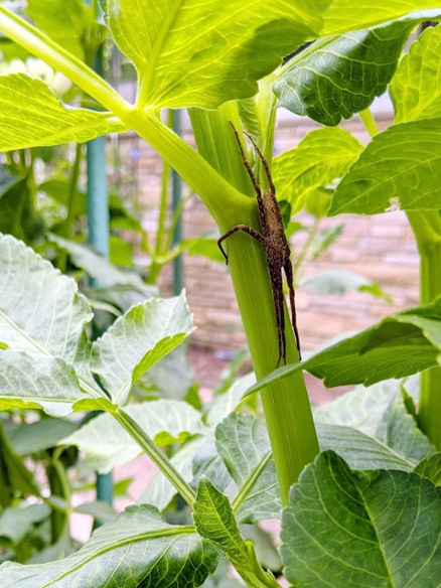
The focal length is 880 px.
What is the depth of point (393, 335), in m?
0.22
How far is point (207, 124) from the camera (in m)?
0.25
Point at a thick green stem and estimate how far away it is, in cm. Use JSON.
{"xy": [262, 321], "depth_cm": 24.4}
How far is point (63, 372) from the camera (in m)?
0.27
